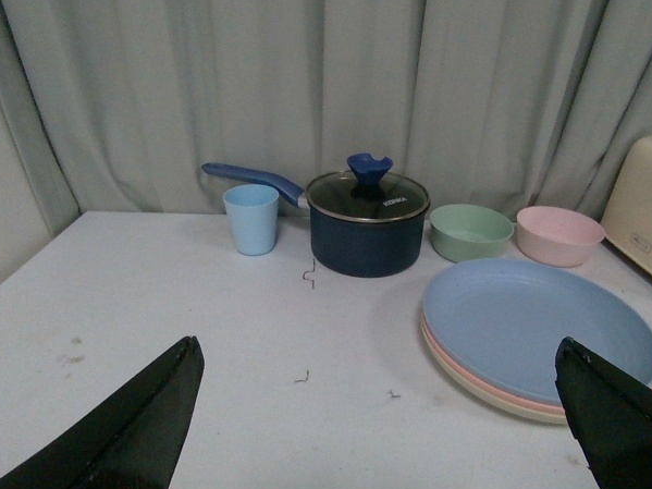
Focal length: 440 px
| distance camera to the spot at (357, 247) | 55.2 cm |
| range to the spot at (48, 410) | 39.6 cm |
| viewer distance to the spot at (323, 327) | 49.2 cm |
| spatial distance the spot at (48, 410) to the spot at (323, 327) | 27.6 cm |
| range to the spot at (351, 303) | 53.2 cm |
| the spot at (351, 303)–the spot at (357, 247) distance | 7.1 cm |
